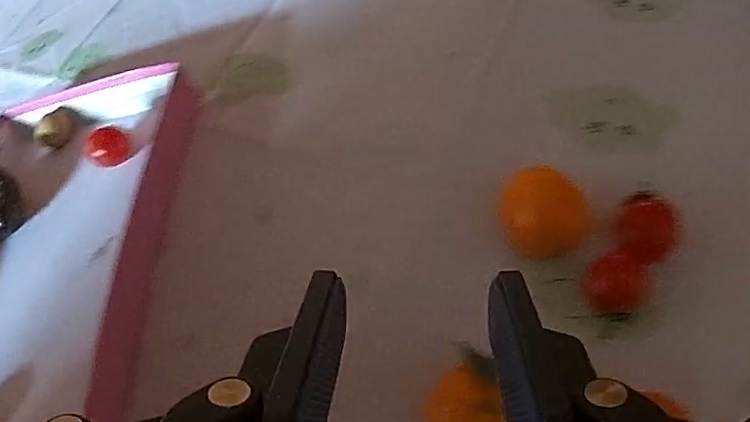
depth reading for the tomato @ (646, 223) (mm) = 215
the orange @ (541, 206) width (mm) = 36
